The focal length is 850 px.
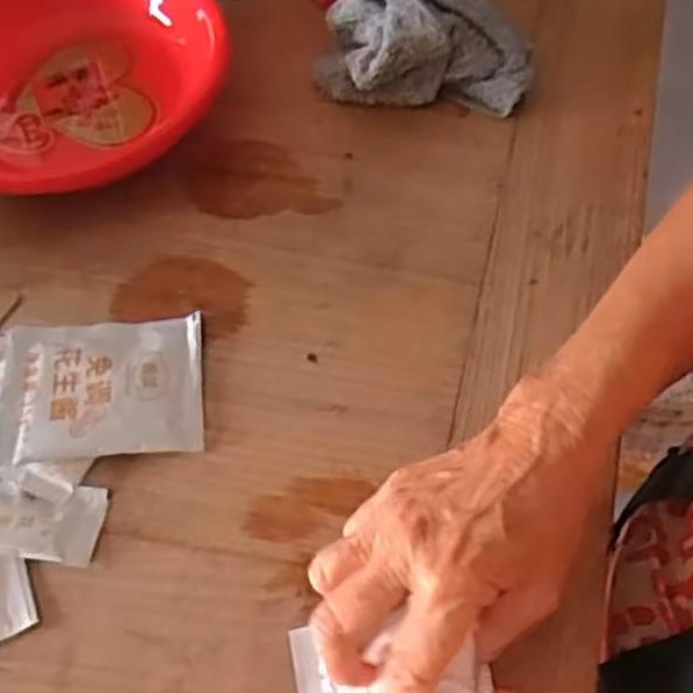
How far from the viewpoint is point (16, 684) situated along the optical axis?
376mm

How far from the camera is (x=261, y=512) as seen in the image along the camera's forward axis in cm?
40.5

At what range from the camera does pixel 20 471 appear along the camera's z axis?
411mm

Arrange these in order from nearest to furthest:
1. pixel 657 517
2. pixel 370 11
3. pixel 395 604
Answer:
pixel 395 604, pixel 657 517, pixel 370 11

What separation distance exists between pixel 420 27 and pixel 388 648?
0.36 metres

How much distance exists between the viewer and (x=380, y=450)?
1.352 ft

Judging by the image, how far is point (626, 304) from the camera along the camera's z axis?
13.44 inches

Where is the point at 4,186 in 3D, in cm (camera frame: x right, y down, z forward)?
(-18.2, -8.6, 47.3)

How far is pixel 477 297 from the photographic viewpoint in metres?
0.45

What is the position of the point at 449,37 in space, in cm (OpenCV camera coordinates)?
(6.3, -18.6, 50.8)

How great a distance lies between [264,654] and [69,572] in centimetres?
9.9

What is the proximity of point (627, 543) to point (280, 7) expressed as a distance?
40.9 cm

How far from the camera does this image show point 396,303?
45.7 centimetres

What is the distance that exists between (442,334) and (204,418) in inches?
5.06

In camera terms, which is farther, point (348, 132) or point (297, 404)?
point (348, 132)

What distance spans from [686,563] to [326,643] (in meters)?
0.16

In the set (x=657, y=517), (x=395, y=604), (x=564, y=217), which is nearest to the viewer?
(x=395, y=604)

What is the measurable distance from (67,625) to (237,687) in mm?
84

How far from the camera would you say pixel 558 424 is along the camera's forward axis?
32.0 centimetres

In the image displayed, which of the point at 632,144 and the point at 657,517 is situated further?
the point at 632,144

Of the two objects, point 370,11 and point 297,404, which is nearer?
point 297,404

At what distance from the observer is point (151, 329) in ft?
1.50

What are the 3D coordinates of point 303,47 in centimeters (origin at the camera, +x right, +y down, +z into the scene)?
(-2.6, -19.4, 55.7)
